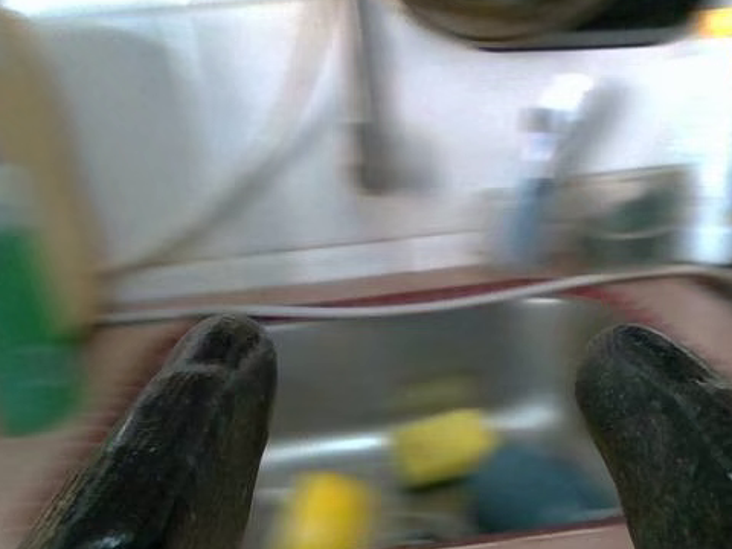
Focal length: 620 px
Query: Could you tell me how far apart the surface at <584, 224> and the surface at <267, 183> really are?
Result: about 303mm
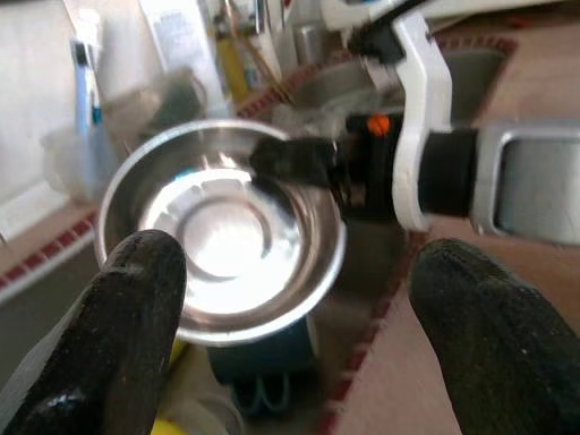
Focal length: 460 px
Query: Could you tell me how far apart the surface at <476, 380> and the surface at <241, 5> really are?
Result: about 710mm
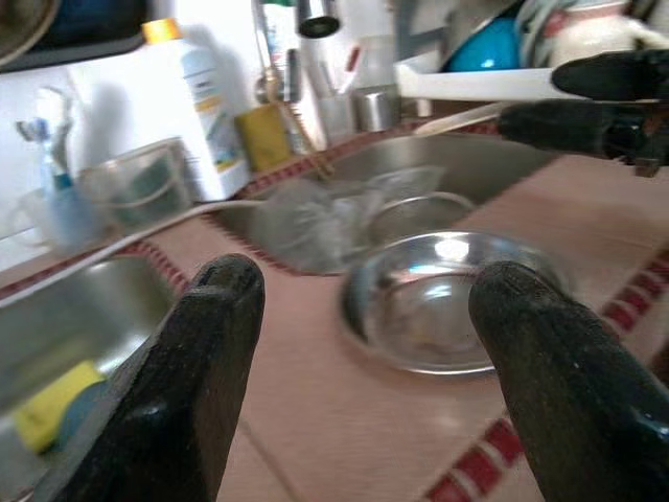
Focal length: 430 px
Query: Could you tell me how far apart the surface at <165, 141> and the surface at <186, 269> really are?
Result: about 189mm
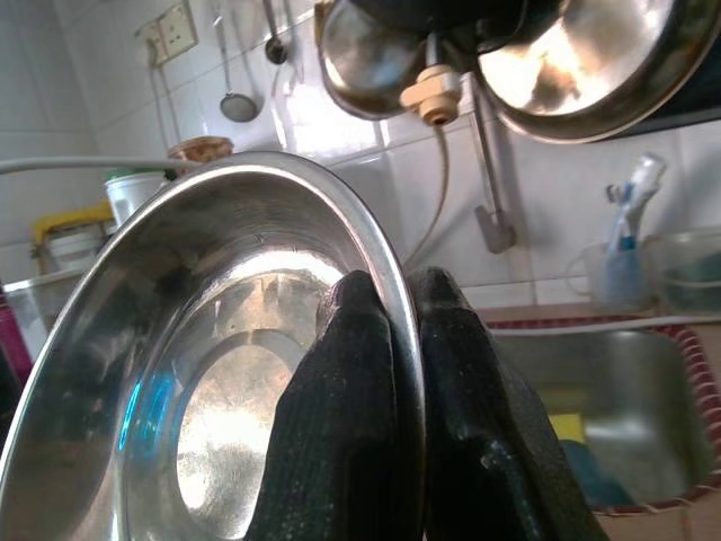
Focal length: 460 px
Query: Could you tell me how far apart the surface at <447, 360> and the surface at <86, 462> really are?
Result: about 161mm
